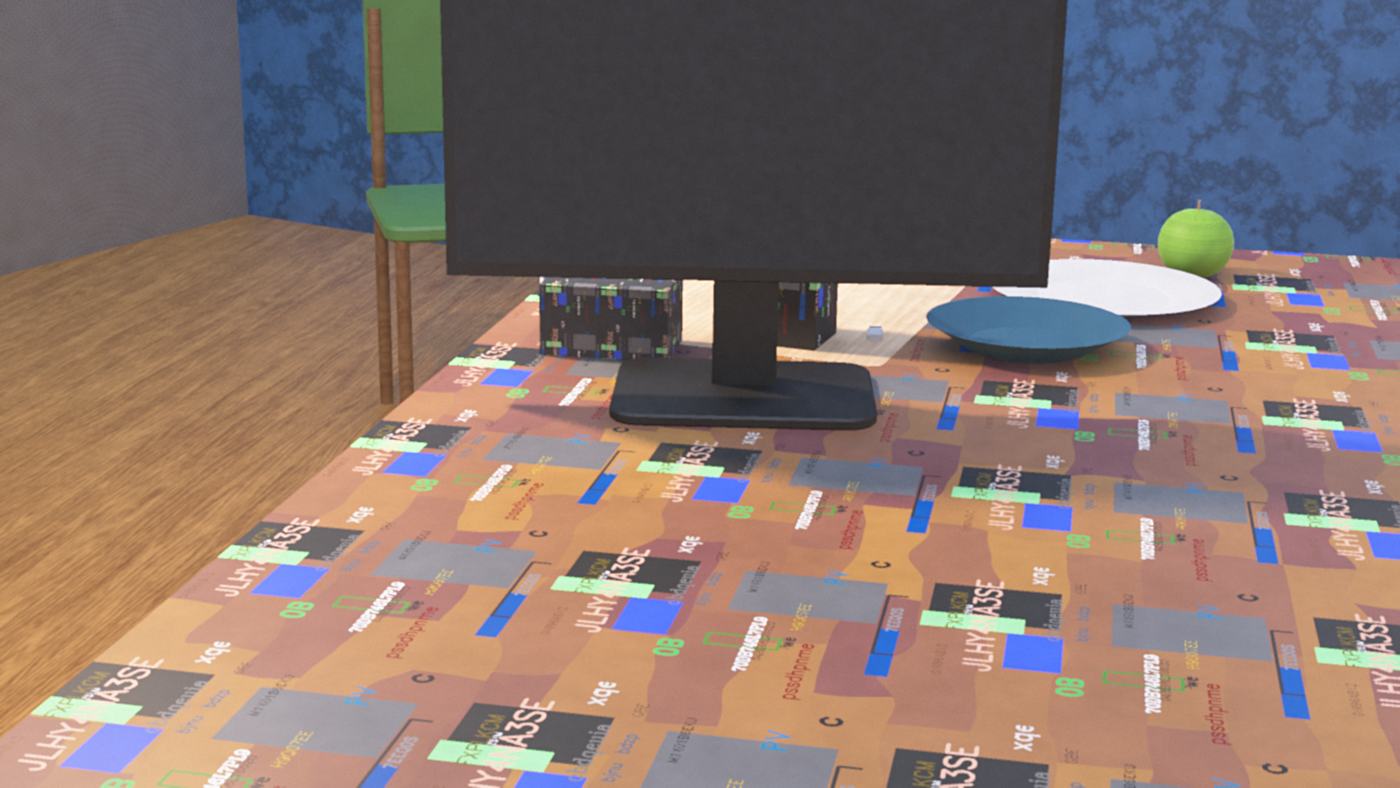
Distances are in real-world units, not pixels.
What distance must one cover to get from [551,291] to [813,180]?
28.8 centimetres

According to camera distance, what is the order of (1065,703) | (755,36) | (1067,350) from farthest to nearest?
(1067,350) → (755,36) → (1065,703)

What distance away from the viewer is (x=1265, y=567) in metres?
1.31

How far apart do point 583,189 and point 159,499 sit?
2.15 m

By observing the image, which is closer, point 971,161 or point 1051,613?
point 1051,613

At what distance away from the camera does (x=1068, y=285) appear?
204.6 centimetres

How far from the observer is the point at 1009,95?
157.5 cm

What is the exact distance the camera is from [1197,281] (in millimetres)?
2030

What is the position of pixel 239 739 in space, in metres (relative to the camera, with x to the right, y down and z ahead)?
(-0.248, 0.186, 1.052)

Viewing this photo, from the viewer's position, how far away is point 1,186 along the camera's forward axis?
5087 millimetres

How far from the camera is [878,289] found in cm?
203.2

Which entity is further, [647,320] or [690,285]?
[690,285]

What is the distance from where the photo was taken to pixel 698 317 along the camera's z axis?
6.276 ft

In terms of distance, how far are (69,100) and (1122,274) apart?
387.5cm

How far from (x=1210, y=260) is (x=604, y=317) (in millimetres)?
702

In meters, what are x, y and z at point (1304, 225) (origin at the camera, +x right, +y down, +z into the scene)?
(1.338, -0.373, 4.326)

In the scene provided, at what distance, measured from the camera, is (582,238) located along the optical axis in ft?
5.32
